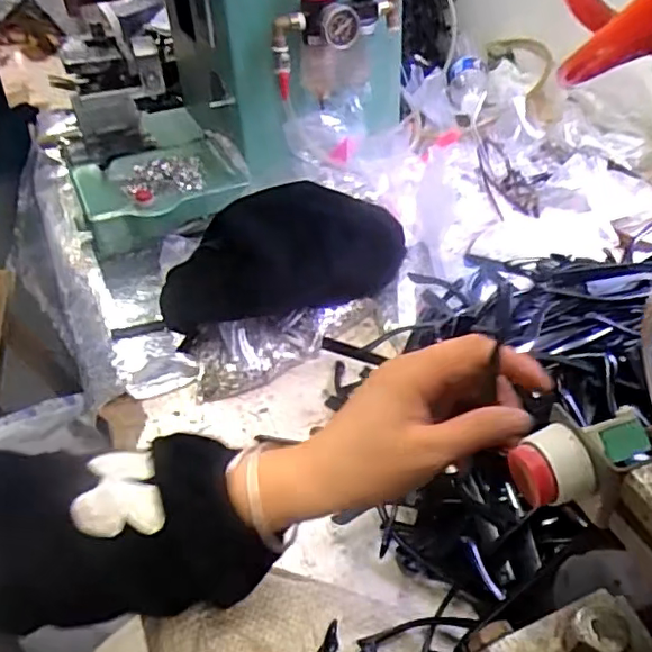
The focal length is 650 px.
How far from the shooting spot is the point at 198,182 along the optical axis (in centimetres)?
88.0

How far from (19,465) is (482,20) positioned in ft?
4.69

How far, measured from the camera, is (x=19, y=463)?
404 millimetres

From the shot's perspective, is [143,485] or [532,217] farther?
[532,217]

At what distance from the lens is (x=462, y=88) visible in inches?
47.66

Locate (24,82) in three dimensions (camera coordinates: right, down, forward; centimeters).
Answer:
(-66.4, -53.6, 143.2)

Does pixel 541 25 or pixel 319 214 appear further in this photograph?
pixel 541 25

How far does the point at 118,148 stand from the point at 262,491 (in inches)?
28.50

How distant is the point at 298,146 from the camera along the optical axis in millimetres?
869

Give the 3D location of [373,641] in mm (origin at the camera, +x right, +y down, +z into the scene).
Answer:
(32, 211, 435)

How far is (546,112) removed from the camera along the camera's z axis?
110.9 centimetres

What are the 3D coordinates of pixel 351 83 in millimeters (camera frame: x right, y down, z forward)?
(33, -318, 853)

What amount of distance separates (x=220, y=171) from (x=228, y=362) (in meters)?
0.36

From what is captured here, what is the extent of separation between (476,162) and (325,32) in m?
0.34

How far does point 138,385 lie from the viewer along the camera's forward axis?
65.3 centimetres

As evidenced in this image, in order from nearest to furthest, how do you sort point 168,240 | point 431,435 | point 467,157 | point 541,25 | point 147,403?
point 431,435 < point 147,403 < point 168,240 < point 467,157 < point 541,25

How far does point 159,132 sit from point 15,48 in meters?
0.77

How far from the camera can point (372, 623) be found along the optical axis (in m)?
0.45

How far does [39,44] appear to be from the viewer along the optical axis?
1.53 meters

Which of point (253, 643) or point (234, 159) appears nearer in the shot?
point (253, 643)

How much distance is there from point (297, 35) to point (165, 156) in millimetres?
248

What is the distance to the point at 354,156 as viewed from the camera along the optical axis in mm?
913

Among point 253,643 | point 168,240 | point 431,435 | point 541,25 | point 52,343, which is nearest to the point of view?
point 431,435
